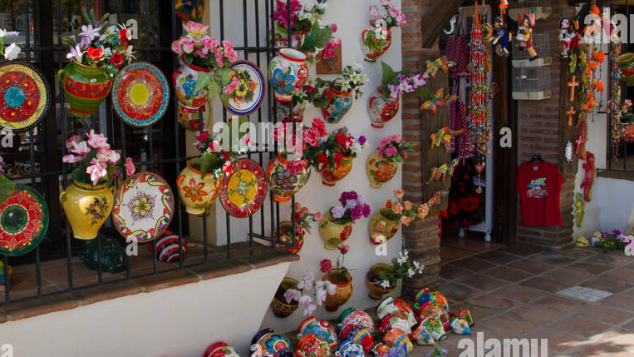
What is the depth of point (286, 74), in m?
4.801
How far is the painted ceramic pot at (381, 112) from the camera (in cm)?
573.0
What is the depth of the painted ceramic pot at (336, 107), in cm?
530.9
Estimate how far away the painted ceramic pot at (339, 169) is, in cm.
546.1
